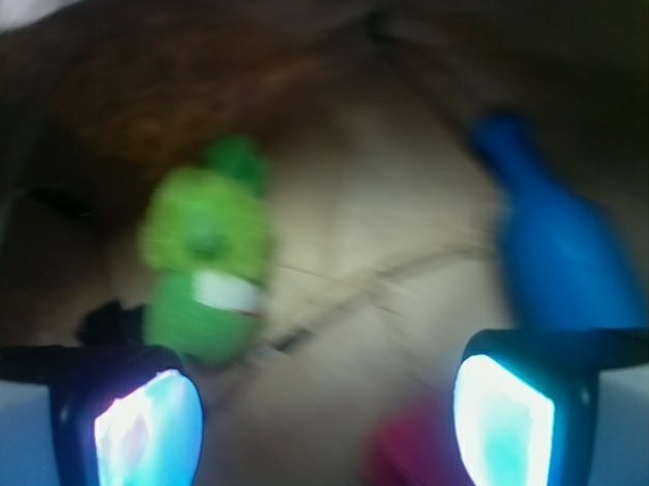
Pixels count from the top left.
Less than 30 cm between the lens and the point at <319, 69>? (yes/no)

Yes.

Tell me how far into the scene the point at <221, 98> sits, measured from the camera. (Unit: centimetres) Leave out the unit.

14.3

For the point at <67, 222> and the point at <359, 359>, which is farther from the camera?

point at <67, 222>

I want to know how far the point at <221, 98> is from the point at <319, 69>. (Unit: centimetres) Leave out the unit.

4.5

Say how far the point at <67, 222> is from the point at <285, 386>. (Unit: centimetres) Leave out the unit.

12.5

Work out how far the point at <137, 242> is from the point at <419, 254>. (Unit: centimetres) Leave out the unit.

11.9

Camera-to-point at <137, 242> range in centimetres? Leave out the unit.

14.5

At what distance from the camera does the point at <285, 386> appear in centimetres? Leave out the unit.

12.7

